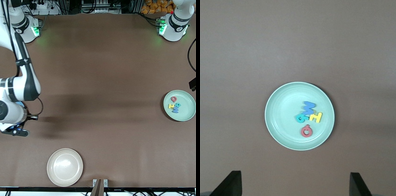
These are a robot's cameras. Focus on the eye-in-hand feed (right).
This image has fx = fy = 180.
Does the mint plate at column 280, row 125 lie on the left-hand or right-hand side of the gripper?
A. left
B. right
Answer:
A.
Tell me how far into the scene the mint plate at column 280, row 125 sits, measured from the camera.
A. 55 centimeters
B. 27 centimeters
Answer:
A.
